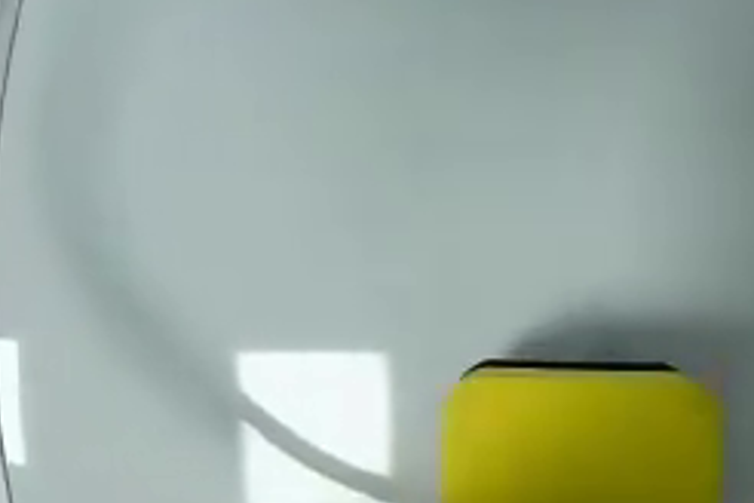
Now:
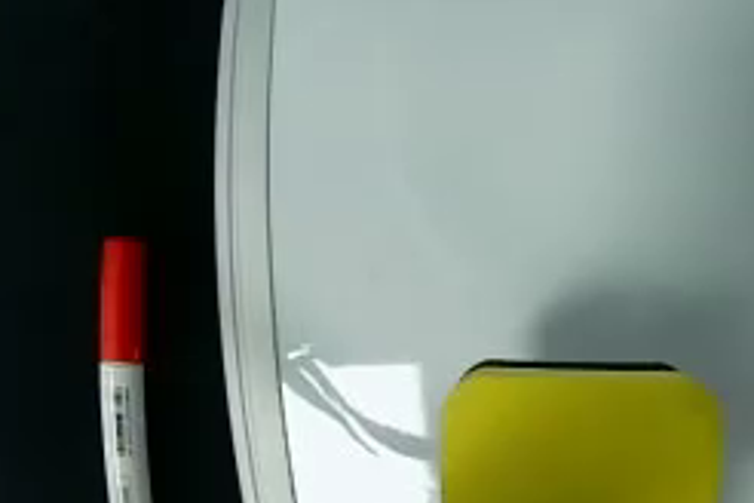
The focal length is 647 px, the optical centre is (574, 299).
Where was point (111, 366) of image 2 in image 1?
out of view
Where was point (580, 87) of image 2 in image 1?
out of view
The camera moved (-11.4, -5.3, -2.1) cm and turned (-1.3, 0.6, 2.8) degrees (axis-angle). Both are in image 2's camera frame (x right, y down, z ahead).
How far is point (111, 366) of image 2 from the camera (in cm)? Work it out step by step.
Same point in image 1: out of view, so can't triangulate
Estimated depth ≈ 16.0 cm
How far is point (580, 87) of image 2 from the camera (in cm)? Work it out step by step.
Same point in image 1: out of view, so can't triangulate
Estimated depth ≈ 16.3 cm
